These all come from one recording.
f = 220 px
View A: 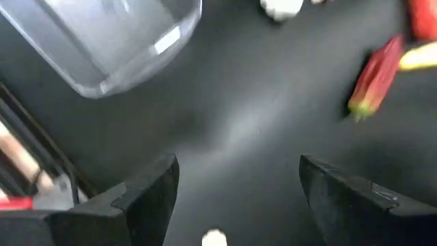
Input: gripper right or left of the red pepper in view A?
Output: left
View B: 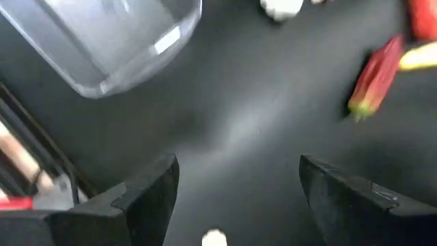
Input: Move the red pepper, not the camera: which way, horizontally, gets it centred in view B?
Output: left
